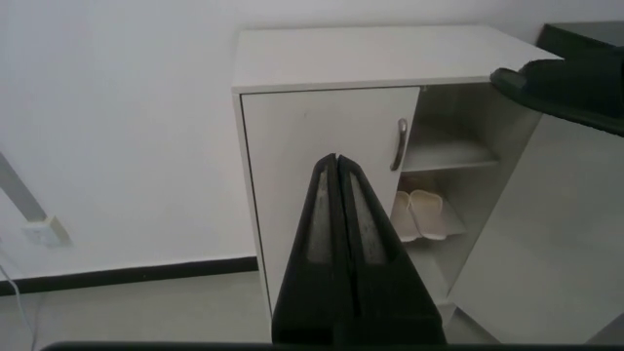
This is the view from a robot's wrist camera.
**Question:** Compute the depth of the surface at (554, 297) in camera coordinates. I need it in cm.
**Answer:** 57.5

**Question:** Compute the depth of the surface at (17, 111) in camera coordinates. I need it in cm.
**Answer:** 60.9

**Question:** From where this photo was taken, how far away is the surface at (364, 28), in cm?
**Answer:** 57.4

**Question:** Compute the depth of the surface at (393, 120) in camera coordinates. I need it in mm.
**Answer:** 422

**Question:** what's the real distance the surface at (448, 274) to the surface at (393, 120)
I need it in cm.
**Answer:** 56.5

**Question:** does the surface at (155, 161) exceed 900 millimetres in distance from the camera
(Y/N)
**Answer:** N

